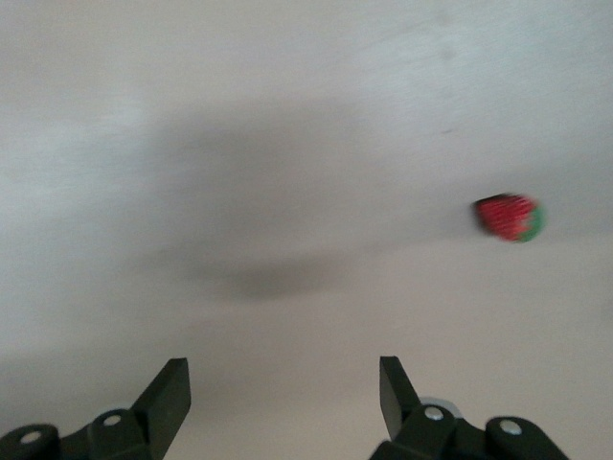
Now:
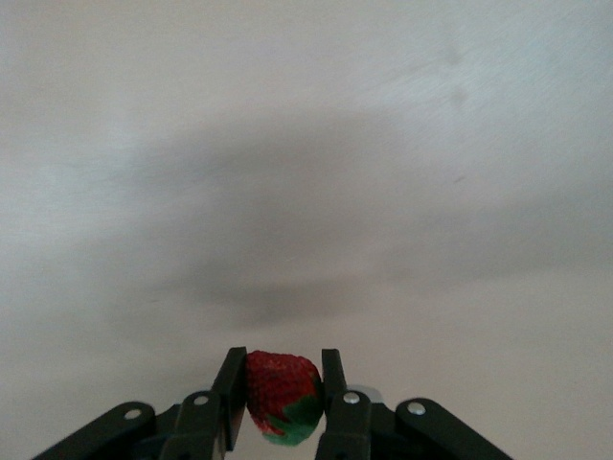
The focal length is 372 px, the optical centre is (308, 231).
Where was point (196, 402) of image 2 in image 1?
on the gripper
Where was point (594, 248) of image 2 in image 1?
[565, 197]
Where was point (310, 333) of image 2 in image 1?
[308, 281]
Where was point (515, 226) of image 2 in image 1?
[497, 177]
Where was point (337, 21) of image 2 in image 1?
out of view
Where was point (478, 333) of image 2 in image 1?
[461, 278]
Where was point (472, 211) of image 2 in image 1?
[458, 163]
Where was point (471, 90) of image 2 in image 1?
[460, 48]
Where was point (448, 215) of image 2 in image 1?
[437, 166]
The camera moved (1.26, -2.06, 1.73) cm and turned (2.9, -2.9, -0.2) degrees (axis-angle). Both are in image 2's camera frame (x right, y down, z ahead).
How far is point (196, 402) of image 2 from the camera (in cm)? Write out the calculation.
Same point in image 1: it moves with the camera, so can't triangulate
Depth ≈ 11.4 cm
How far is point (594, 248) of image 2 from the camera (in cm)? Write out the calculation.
Same point in image 1: (565, 197)
Lens distortion: small
Corrected for the turn = (565, 197) rotated by (-2.9, 2.9, 0.2) degrees = (593, 216)
Disparity in y = 216 - 248 = -32 px
Pixels from centre = 216 - 231 = -15 px
Depth = (focal length * move down - pixels from centre * move ahead) / disparity = (372 * (-2.06) - (-15) * 1.73) / (-32) = (-766.32 - (-25.95)) / (-32) = -740.37 / (-32) = 23.1 cm
